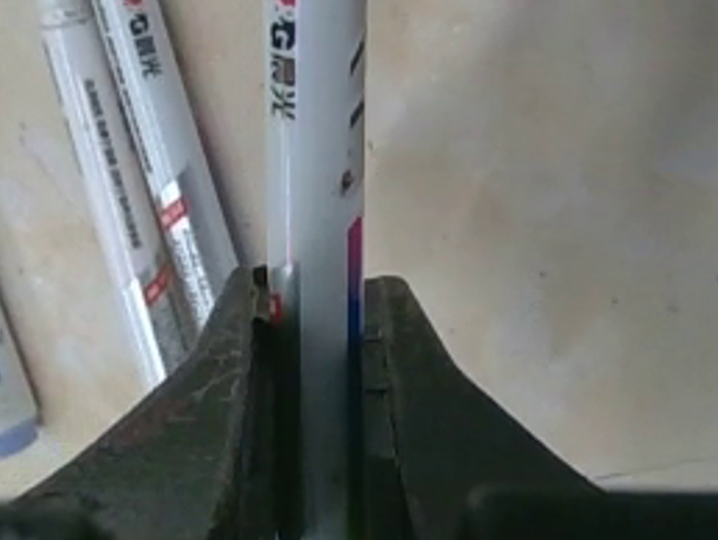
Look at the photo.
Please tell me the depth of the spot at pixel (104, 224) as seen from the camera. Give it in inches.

Maybe 7.5 inches.

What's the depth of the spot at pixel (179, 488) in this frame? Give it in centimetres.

It's roughly 7.9 centimetres from the lens.

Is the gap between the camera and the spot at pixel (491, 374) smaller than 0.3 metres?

Yes

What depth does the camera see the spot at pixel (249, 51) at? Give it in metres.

It's 0.175 metres away.

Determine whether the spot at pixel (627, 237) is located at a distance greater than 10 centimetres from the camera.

Yes

